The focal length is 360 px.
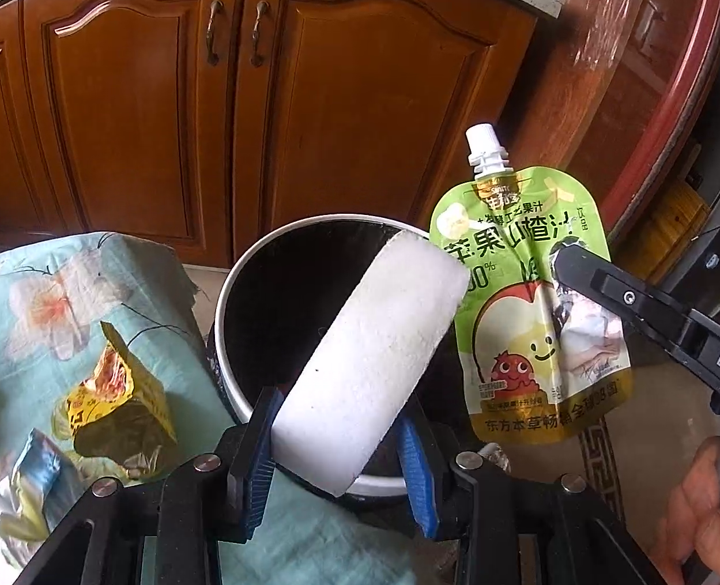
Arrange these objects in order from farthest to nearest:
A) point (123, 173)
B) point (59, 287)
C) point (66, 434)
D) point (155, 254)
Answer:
point (123, 173) > point (155, 254) > point (59, 287) > point (66, 434)

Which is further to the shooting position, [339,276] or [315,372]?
[339,276]

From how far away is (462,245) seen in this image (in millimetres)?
159

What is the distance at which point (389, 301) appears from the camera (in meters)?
0.10

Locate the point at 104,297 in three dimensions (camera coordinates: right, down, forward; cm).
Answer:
(-17.2, 0.2, 19.4)

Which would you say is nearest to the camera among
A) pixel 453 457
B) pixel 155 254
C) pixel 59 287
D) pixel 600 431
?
pixel 453 457

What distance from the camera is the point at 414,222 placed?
0.73 meters

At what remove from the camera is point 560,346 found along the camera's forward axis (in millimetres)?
128

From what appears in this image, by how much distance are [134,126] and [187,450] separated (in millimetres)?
610

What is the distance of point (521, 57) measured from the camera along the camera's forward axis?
0.45 metres

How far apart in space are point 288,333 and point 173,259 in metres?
0.16

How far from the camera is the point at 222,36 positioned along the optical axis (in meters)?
0.41

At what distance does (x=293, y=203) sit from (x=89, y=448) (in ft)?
2.02

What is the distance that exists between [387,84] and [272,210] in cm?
33.5

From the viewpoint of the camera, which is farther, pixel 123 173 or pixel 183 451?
pixel 123 173

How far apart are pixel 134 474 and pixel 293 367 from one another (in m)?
0.15

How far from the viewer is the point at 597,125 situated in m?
0.41

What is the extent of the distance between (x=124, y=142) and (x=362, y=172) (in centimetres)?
46.1

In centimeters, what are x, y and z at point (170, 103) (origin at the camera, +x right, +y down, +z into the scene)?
(-31.5, -32.7, 47.9)

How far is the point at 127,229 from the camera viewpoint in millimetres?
673

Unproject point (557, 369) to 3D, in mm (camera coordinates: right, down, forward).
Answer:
(80, 30, 125)

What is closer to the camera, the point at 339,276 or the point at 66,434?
the point at 66,434

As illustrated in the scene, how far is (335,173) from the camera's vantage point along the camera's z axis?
0.63 m
